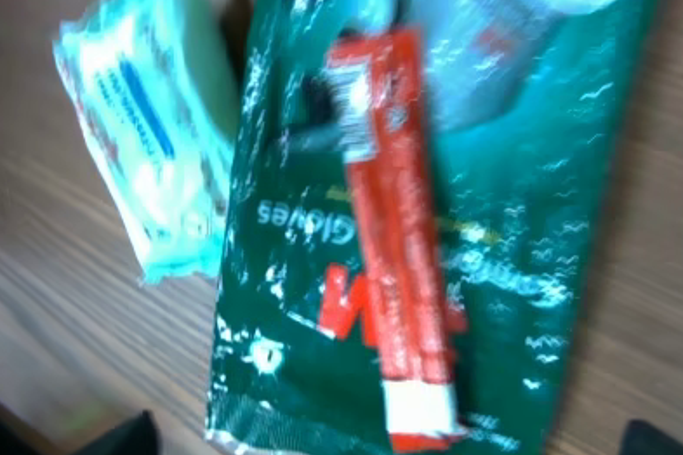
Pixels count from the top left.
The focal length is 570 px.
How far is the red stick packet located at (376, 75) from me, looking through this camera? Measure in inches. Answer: The camera is 7.3 inches from the red stick packet located at (376, 75).
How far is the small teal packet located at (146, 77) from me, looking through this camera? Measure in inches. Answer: The camera is 8.4 inches from the small teal packet located at (146, 77).
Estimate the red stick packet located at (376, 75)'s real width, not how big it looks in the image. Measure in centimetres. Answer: 2.7 centimetres or so.
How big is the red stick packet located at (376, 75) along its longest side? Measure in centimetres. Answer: I'd put the red stick packet located at (376, 75) at 15.2 centimetres.
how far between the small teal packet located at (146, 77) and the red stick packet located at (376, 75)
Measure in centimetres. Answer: About 9.2 centimetres apart.
